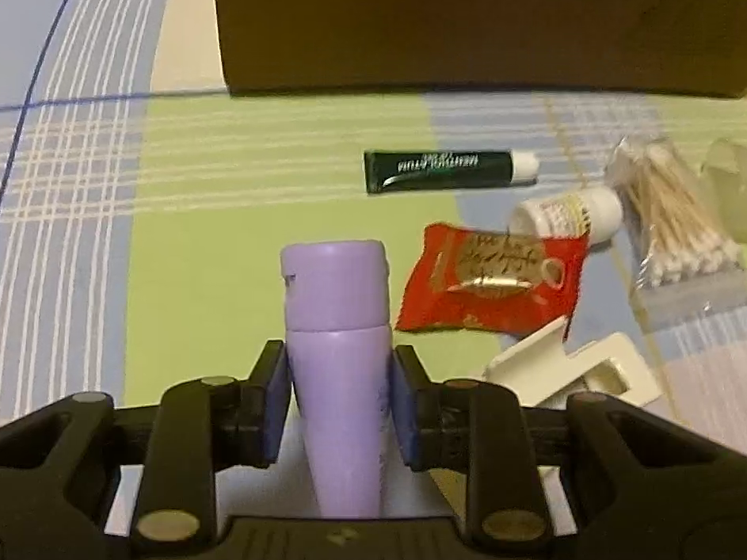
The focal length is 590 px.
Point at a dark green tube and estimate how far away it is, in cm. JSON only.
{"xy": [450, 172], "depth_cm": 26.1}
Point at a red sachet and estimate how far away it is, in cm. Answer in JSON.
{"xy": [493, 277], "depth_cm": 20.9}
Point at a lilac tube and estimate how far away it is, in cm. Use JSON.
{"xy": [337, 344], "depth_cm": 12.9}
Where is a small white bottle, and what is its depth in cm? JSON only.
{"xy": [573, 213], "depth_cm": 23.0}
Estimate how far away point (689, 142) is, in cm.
29.9
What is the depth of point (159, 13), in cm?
32.6
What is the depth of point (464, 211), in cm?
26.1
